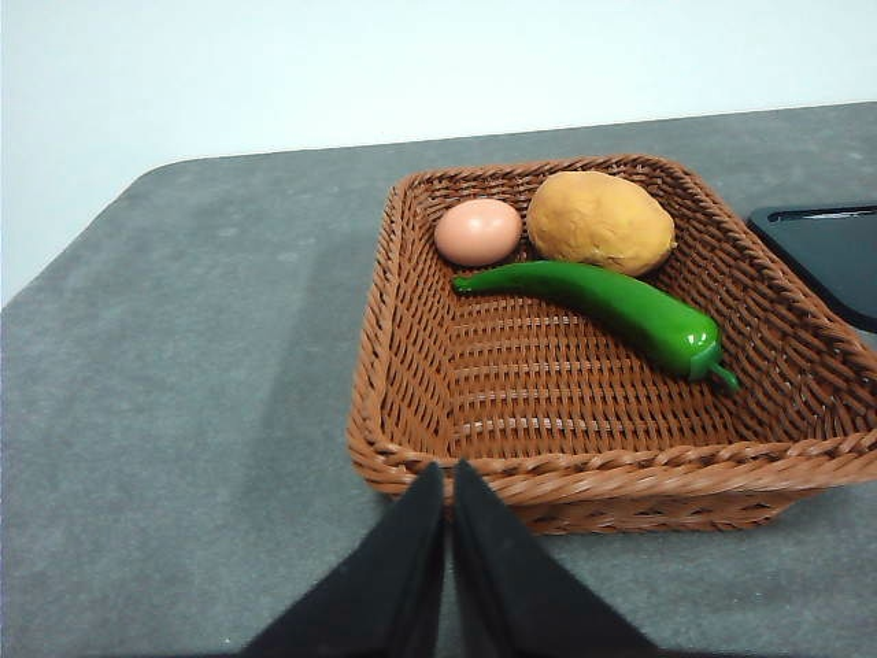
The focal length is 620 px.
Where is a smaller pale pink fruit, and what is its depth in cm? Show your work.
Pixel: (480, 232)
Opposite edges: (435, 233), (521, 233)
Size in the image = 521 - 435 = 86 px
True size ~ 5.6 cm
Distance = focal length * true size / size in the image = 620 * 5.6 / 86 = 40.4 cm
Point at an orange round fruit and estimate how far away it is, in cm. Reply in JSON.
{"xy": [599, 221], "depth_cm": 35.9}
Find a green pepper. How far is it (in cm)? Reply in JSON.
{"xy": [617, 305], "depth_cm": 32.0}
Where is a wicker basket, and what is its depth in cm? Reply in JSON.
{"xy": [410, 396], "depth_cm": 26.5}
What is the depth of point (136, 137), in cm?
68.0
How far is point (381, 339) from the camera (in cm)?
25.9
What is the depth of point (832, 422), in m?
0.23
